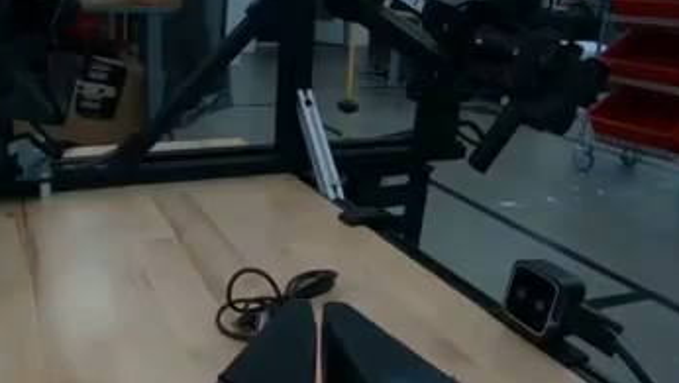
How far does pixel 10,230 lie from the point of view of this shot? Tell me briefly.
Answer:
Measured from the camera, pixel 10,230 is 0.59 metres away.
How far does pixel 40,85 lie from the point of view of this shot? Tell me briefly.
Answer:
Measured from the camera, pixel 40,85 is 0.50 metres away.
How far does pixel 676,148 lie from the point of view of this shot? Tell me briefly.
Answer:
Measured from the camera, pixel 676,148 is 3.50 metres away.
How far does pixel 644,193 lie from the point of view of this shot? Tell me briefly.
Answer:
Measured from the camera, pixel 644,193 is 3.75 metres away.
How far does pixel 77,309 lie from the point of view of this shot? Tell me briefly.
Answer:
Measured from the camera, pixel 77,309 is 0.47 metres away.
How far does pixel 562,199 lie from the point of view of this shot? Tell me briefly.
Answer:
Measured from the camera, pixel 562,199 is 3.51 metres away.
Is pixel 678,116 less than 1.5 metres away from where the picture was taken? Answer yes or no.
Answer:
No
